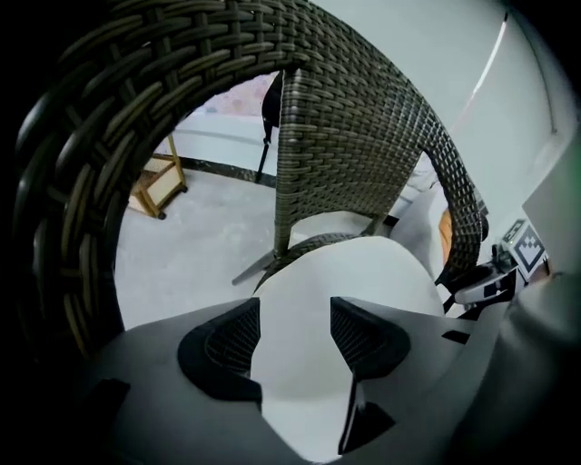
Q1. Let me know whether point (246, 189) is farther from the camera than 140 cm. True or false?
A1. False

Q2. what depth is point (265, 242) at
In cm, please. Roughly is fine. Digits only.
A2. 63

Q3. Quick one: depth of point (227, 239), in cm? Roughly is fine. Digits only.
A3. 58

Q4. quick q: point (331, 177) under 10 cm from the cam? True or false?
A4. False

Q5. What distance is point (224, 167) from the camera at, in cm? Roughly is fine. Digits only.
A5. 79

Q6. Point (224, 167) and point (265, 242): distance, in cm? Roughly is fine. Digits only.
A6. 59

